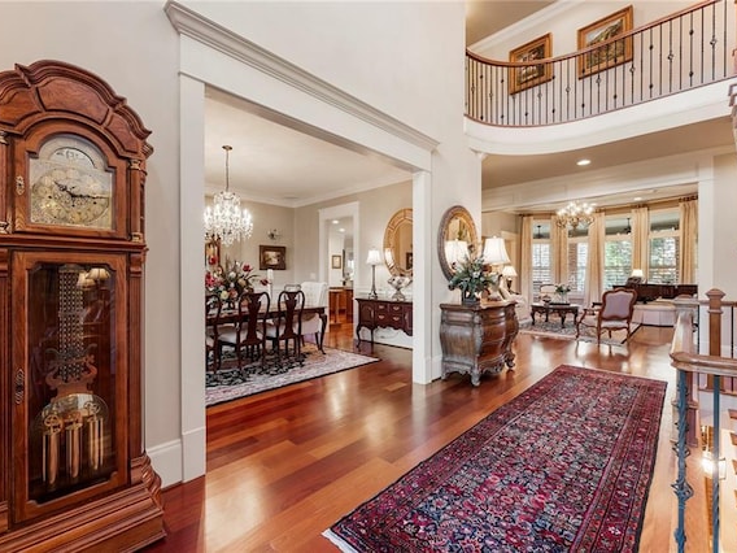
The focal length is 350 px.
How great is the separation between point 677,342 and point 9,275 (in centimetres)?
285

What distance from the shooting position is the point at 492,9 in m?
6.35

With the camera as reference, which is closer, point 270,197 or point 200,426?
point 200,426

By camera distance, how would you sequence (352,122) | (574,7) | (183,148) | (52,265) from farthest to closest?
(574,7) → (352,122) → (183,148) → (52,265)

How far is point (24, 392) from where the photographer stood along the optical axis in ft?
4.05

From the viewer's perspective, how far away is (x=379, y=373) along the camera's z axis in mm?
4148

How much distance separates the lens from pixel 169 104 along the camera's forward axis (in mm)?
1878

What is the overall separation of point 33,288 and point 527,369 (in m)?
4.59

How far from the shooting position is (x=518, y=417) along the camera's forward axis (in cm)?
289

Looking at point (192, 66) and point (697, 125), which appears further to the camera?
point (697, 125)

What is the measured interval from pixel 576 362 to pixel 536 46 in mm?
5812

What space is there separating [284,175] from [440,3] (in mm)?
3436

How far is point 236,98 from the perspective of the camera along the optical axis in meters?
2.16

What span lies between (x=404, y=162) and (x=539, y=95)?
410cm

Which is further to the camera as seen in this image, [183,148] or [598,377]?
[598,377]

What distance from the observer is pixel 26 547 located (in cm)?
119

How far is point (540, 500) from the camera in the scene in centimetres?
185

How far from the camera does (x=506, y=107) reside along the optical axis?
22.7 ft

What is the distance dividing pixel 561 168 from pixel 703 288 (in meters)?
2.60

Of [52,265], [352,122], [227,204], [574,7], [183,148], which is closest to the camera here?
[52,265]

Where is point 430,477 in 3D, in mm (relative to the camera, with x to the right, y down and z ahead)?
(348, 1147, 2018)

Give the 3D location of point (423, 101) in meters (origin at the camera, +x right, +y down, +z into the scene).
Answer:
(0.58, -1.88, 3.79)

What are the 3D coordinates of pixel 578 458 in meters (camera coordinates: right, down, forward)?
(1.32, 1.15, 2.26)
